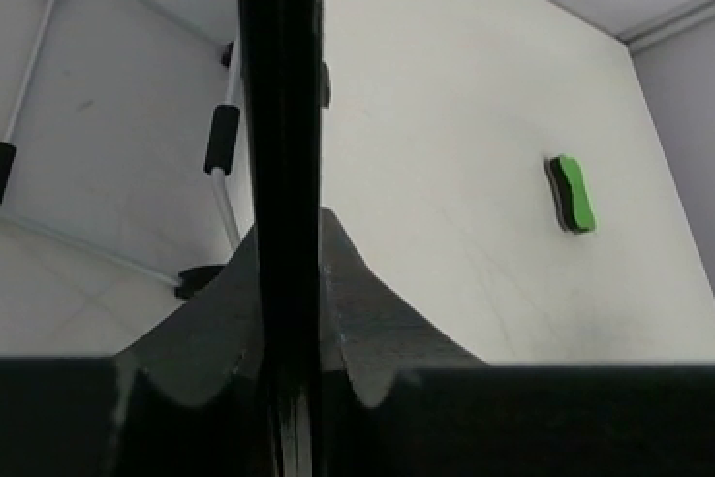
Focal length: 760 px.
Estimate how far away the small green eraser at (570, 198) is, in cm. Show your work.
Actual size ~ 7.2 cm
Edge pixels: (559, 156), (580, 233)
Size in pixels = sqrt((580 - 559)**2 + (233 - 156)**2) = 80 px
Distance from the camera = focal length * actual size / size in pixels = 760 * 7.2 / 80 = 68.4 cm
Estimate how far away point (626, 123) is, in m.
0.909
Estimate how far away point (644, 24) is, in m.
1.047
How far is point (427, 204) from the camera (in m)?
0.545
